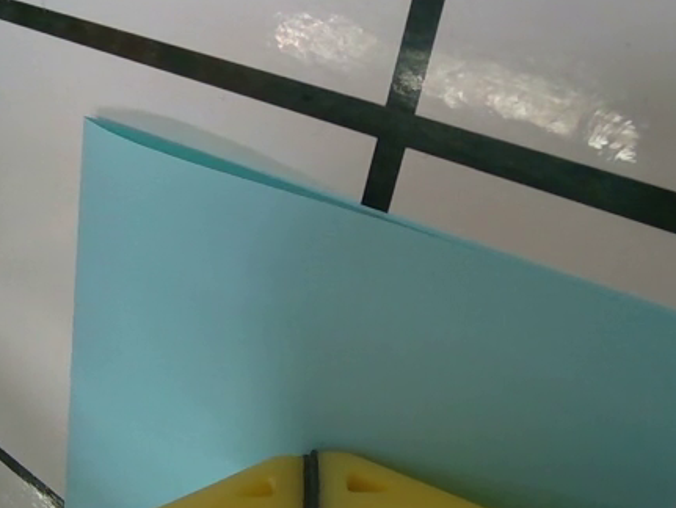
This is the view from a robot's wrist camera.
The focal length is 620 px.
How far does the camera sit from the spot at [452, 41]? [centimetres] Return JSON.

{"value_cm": 7.0}

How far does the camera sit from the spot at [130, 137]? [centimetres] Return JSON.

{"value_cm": 9.8}

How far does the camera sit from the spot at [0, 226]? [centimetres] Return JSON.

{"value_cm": 12.1}

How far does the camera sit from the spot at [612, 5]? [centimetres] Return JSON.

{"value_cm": 6.2}

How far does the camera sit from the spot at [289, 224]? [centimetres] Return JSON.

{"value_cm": 8.7}

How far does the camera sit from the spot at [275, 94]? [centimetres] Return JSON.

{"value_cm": 8.3}

